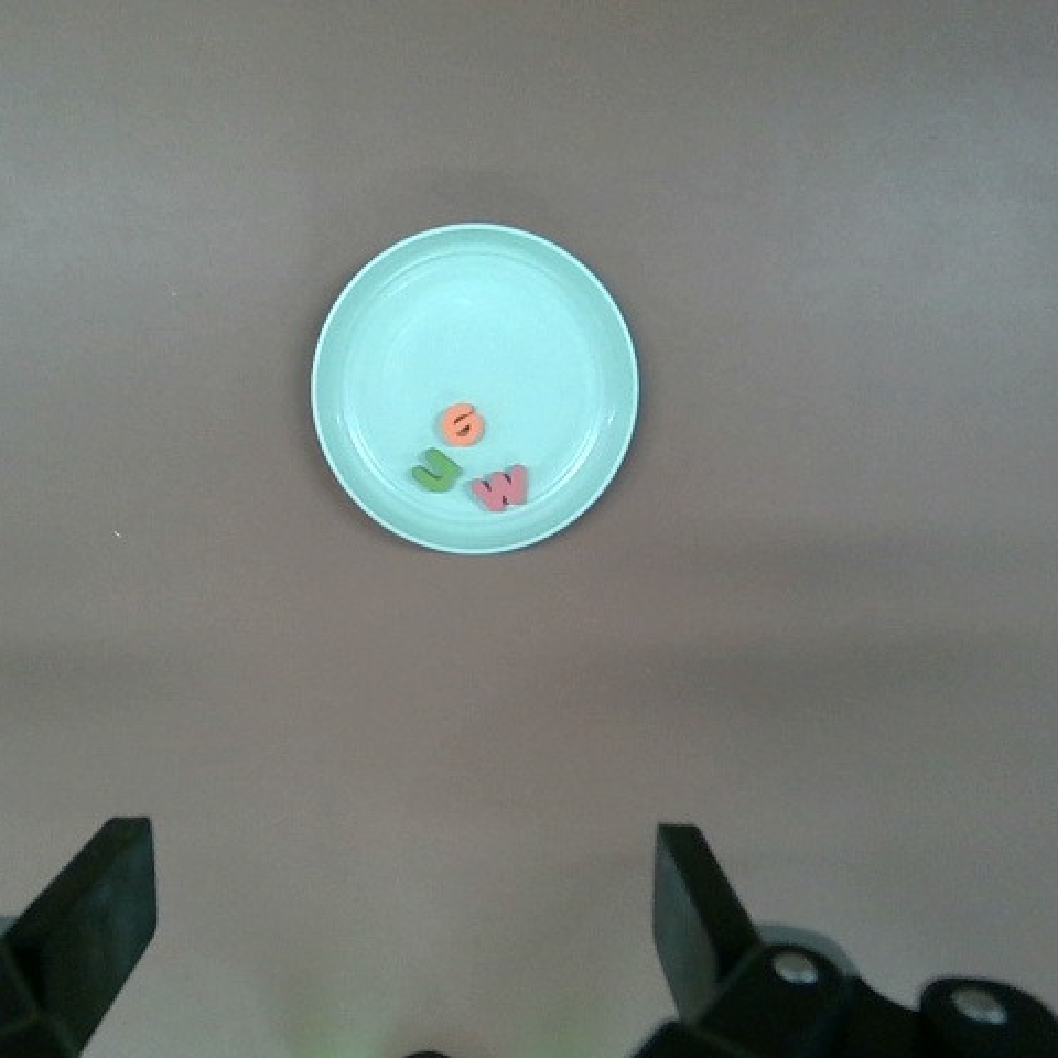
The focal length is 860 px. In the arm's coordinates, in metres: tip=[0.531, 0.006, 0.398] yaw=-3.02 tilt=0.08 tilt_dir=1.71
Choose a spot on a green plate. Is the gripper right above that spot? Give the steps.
Green plate: pixel (364, 331)
Where the gripper would land: (444, 509)
Offset right in the picture ≈ -0.047 m
Offset up in the picture ≈ 0.112 m
Picture right, in the arm's axes = (cos(yaw), sin(yaw)) = (cos(-3.02), sin(-3.02)) = (-0.993, -0.121)
Picture up, in the arm's axes = (-sin(yaw), cos(yaw)) = (0.121, -0.993)
Move = offset right * picture right + offset up * picture up = -0.047 * (-0.993, -0.121) + 0.112 * (0.121, -0.993) = (0.060, -0.106) m
Goal = tip + move = (0.531, 0.006) + (0.060, -0.106) = (0.591, -0.100) m
Distance to move = sqrt(0.060^2 + (-0.106)^2) = 0.122 m
Lined up (within 0.02 m)? 0.122 >= 0.02, so no
